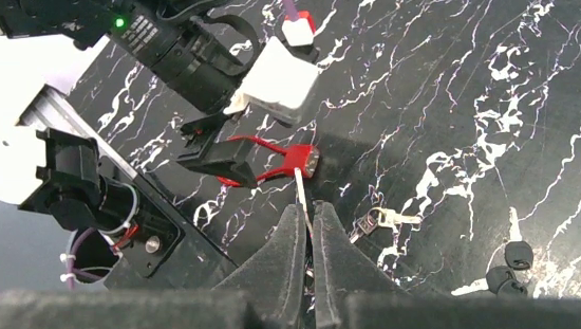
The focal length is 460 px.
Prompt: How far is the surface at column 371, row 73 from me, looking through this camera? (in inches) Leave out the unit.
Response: 20.2

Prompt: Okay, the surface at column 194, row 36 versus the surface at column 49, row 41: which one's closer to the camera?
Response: surface at column 194, row 36

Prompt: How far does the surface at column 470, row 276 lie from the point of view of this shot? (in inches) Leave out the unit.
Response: 15.4

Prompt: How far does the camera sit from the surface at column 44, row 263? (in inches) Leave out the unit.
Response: 24.8

